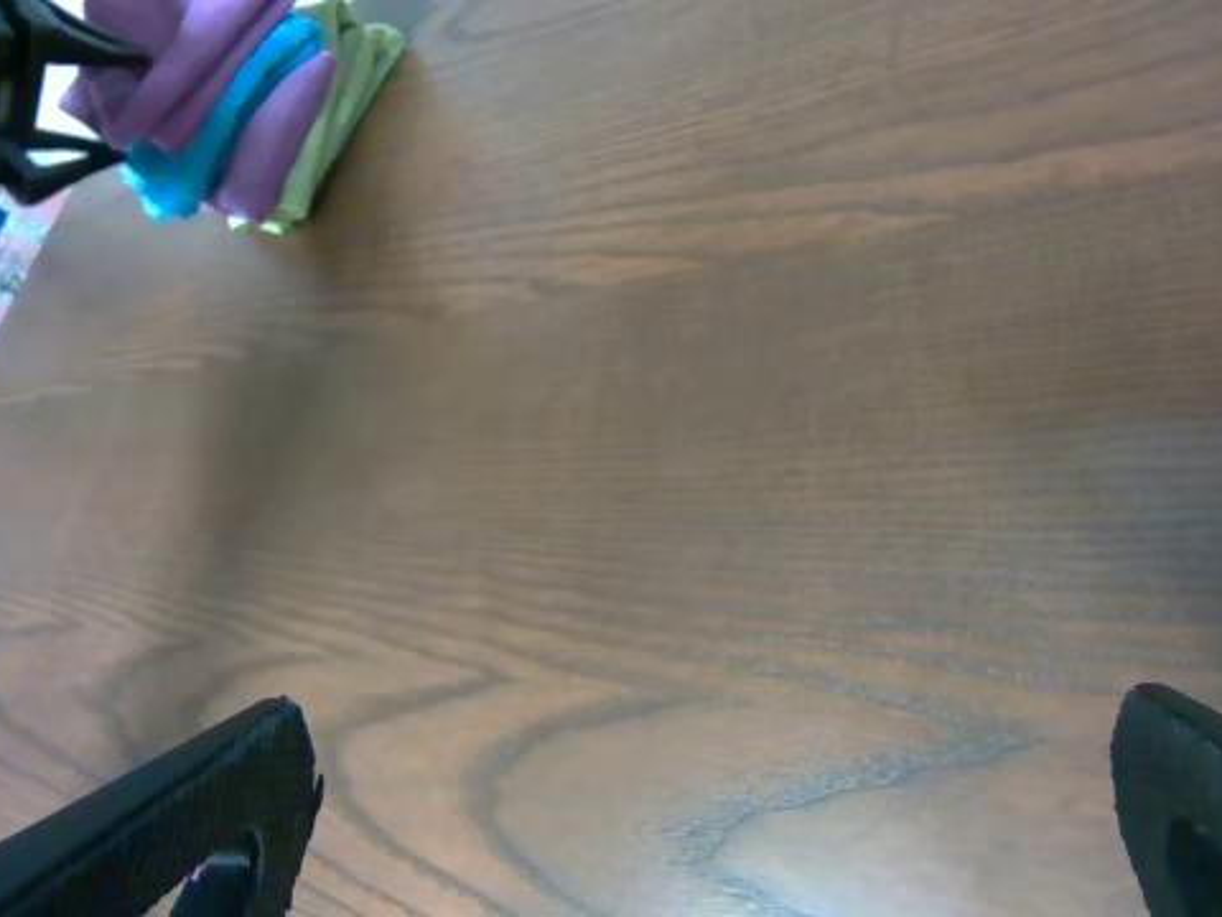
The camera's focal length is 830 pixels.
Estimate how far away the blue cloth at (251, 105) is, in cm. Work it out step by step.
Real span: about 15.4 cm
Edge pixels: (144, 195), (322, 47)
Span in pixels = sqrt((322 - 144)^2 + (195 - 47)^2) = 231 px
Distance from the camera = focal length * real span / span in pixels = 830 * 15.4 / 231 = 55.3 cm
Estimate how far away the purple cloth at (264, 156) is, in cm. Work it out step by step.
Real span: about 11.6 cm
Edge pixels: (236, 215), (313, 57)
Span in pixels = sqrt((313 - 236)^2 + (215 - 57)^2) = 176 px
Distance from the camera = focal length * real span / span in pixels = 830 * 11.6 / 176 = 54.7 cm
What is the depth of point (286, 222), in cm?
57.0
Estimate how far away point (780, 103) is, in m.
0.370
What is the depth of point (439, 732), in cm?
32.9
